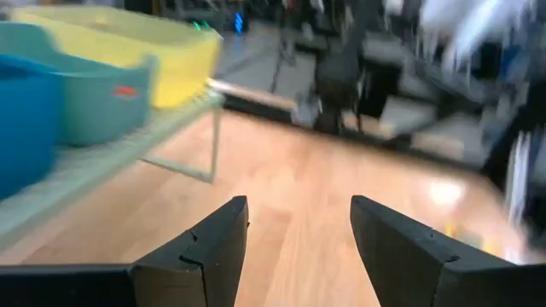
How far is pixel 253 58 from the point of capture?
4603mm

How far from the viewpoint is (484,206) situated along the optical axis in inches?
19.83

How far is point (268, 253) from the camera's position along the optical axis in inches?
12.87

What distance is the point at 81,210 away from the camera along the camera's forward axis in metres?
0.330

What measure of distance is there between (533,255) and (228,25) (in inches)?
241.04

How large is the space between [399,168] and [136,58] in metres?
0.511

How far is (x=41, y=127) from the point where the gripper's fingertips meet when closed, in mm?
161

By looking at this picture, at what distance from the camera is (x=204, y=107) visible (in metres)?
0.329

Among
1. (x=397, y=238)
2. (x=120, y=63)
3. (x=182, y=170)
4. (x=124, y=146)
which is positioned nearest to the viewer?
(x=397, y=238)

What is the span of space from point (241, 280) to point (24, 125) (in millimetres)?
227

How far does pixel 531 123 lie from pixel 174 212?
2.095 ft

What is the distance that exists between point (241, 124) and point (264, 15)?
21.345ft

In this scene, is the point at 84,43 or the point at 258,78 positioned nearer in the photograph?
the point at 84,43

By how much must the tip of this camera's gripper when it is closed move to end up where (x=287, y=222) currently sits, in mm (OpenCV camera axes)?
(6, 71, 269)

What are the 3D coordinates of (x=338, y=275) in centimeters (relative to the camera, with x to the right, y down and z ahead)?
(7.3, 13.7, 31.8)

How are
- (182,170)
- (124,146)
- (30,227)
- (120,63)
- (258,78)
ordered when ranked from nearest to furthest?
(30,227) < (124,146) < (120,63) < (182,170) < (258,78)

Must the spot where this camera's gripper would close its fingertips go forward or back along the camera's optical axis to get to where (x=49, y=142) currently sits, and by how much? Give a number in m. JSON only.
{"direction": "forward", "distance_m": 0.062}

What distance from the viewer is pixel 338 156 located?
0.567 metres

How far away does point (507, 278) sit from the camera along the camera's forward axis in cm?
4.3

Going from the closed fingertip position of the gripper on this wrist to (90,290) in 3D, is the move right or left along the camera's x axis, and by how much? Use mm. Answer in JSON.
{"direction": "left", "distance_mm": 34}

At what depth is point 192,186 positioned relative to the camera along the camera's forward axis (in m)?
0.406

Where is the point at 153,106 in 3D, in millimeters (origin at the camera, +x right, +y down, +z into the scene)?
(-128, -53, 289)

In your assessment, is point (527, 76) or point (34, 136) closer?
point (34, 136)

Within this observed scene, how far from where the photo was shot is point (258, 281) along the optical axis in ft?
0.960

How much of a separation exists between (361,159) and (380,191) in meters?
0.104

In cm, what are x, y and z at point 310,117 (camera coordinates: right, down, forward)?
(8.5, -9.3, 66.2)

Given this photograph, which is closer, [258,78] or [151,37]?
[151,37]
